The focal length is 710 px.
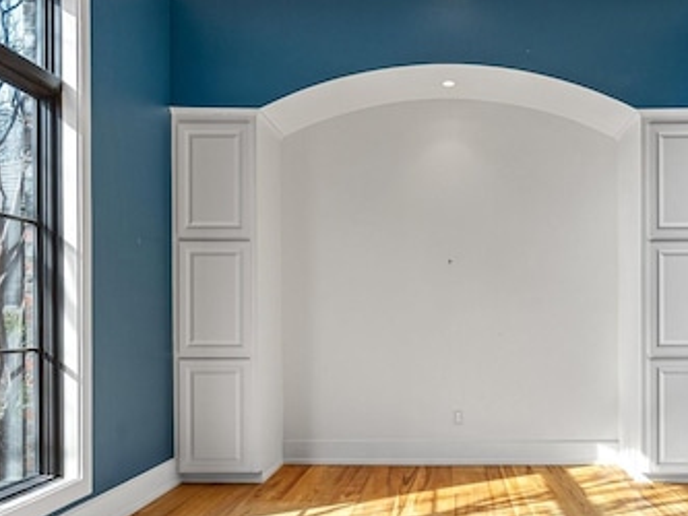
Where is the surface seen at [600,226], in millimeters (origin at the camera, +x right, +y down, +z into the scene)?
(1980, -251, 5277)

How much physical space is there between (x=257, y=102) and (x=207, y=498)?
8.52 feet

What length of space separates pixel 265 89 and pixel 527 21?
1823 mm

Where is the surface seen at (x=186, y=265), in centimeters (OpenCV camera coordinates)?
(-101, 6, 486)

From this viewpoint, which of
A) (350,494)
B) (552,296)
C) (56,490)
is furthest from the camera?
(552,296)

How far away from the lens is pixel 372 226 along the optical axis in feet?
18.2

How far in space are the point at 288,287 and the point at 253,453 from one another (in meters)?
1.36

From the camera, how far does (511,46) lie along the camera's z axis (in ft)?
15.6

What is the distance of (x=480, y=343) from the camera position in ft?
17.7

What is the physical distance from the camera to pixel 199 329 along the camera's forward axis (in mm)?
4838

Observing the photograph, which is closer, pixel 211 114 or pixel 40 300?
pixel 40 300

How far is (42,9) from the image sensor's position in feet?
12.2

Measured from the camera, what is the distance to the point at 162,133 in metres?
4.83

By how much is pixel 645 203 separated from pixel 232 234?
9.04 ft

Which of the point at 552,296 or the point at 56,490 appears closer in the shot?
the point at 56,490

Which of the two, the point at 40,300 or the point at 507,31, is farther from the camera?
the point at 507,31

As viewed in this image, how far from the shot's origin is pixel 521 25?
476cm

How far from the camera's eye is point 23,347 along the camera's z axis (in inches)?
137

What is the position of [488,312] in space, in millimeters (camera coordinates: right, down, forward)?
(1130, 427, 5399)

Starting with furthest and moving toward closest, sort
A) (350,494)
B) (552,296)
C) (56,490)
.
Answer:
(552,296) > (350,494) > (56,490)

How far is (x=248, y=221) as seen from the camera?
486 centimetres

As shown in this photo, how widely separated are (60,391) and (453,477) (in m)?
2.61

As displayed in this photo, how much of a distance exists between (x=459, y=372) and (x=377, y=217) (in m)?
1.37
